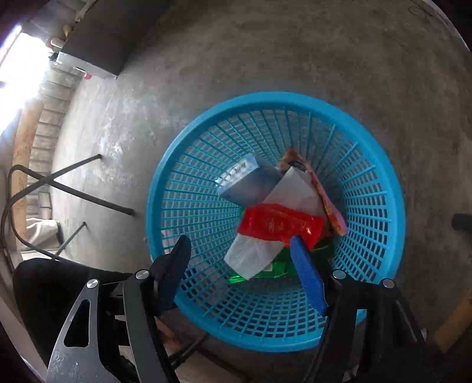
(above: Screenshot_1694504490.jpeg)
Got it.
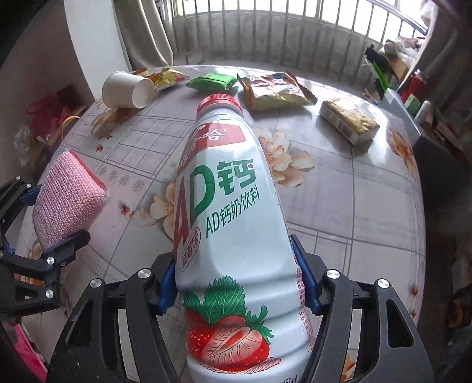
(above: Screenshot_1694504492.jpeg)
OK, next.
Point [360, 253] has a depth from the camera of twelve centimetres.
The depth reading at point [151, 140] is twenty-two centimetres.
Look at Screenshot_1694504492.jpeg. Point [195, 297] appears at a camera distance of seven centimetres.
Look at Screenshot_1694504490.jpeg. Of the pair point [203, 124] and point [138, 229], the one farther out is point [138, 229].
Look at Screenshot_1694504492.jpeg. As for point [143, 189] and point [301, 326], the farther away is point [143, 189].
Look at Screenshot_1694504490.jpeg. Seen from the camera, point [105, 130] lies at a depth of sixty-five centimetres.
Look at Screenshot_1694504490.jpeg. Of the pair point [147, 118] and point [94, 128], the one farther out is point [94, 128].
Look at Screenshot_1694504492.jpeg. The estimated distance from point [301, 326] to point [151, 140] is twenty-six centimetres.
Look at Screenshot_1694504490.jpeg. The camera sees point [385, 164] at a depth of eleven centimetres.
